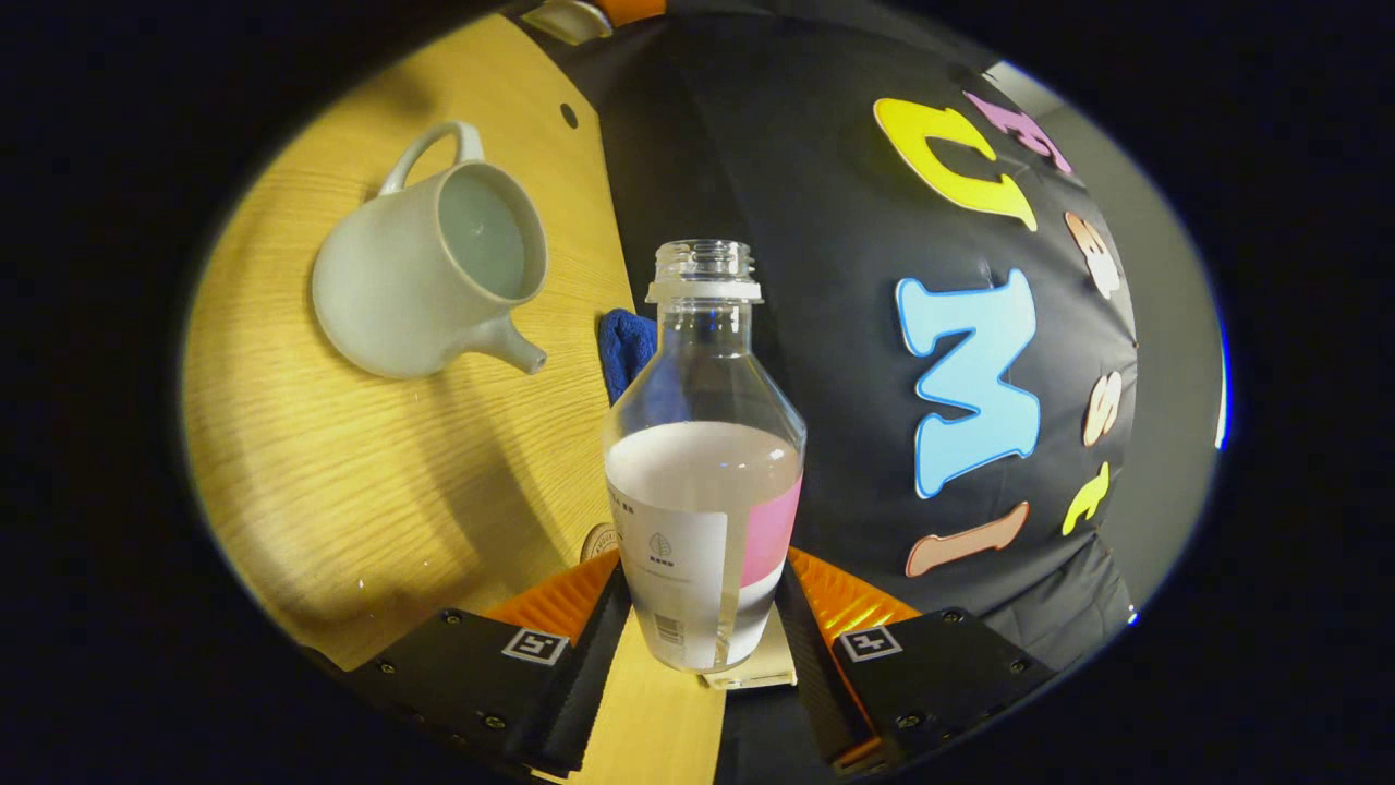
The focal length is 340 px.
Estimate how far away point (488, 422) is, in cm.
17.7
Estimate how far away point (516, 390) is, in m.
0.209
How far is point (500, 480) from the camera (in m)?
0.174
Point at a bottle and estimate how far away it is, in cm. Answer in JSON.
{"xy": [704, 426], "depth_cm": 7.7}
